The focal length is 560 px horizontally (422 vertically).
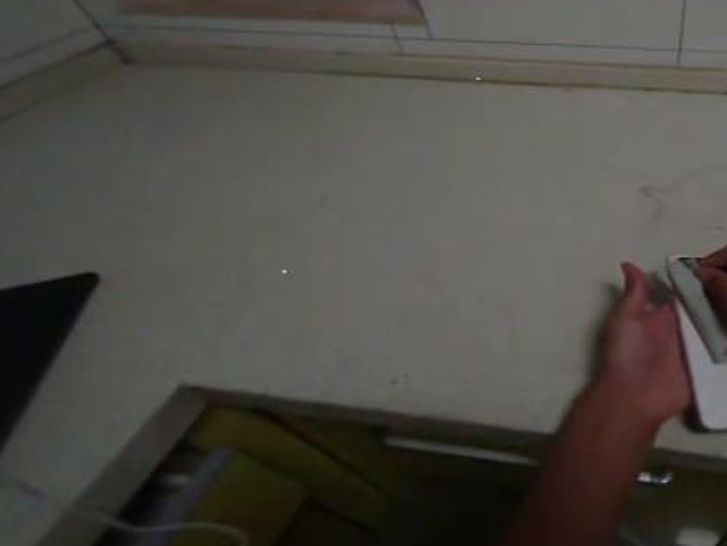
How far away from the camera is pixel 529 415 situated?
1.477 feet

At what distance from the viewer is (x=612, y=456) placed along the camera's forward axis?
377 mm

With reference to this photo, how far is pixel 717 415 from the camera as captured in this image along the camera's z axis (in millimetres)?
365

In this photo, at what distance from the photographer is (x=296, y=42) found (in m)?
0.87

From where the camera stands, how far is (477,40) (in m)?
0.74

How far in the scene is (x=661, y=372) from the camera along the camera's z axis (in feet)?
1.28

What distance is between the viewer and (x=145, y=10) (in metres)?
0.98

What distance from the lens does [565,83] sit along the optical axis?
0.74 metres
